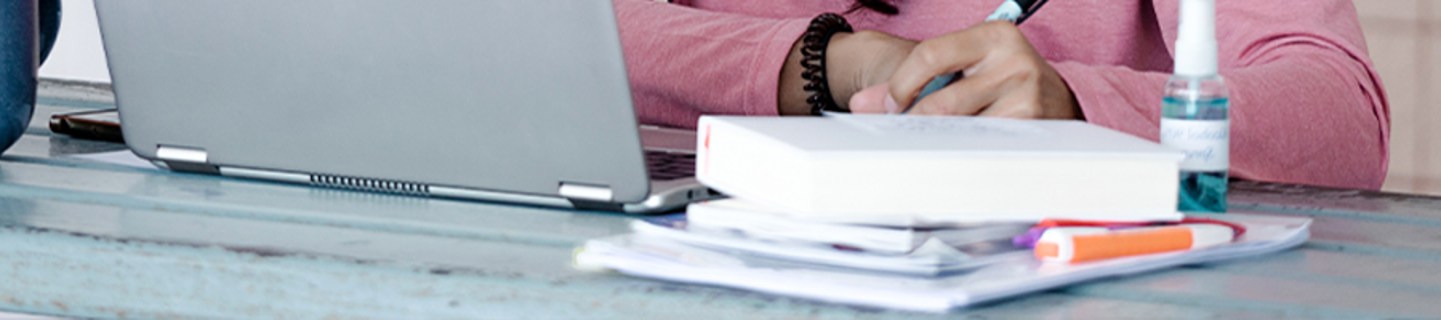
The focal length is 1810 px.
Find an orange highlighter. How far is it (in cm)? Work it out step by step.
Position in the image: (1127, 240)
Endpoints: (1036, 247), (1235, 234)
Apparent size = √((1235 − 1036)² + (247 − 234)²) = 199 px
Physical size ≈ 8.4 cm
Depth = focal length × physical size / apparent size = 1810 × 8.4 / 199 = 76.4 cm
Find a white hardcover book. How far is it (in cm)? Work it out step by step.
Position in the image: (937, 168)
Endpoints: (697, 159), (1177, 178)
Apparent size = √((1177 − 697)² + (178 − 159)²) = 480 px
Physical size ≈ 20.3 cm
Depth = focal length × physical size / apparent size = 1810 × 20.3 / 480 = 76.5 cm
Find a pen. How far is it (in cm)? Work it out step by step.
Position in the image: (1110, 226)
Endpoints: (1011, 239), (1243, 226)
Apparent size = √((1243 − 1011)² + (239 − 226)²) = 232 px
Physical size ≈ 10.1 cm
Depth = focal length × physical size / apparent size = 1810 × 10.1 / 232 = 78.8 cm
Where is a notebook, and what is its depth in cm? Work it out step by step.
Position in the image: (894, 284)
Endpoints: (580, 264), (1304, 239)
Apparent size = √((1304 − 580)² + (264 − 239)²) = 724 px
Physical size ≈ 29.0 cm
Depth = focal length × physical size / apparent size = 1810 × 29.0 / 724 = 72.5 cm
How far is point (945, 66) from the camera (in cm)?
100.8
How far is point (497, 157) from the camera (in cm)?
91.7
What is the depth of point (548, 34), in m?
0.854
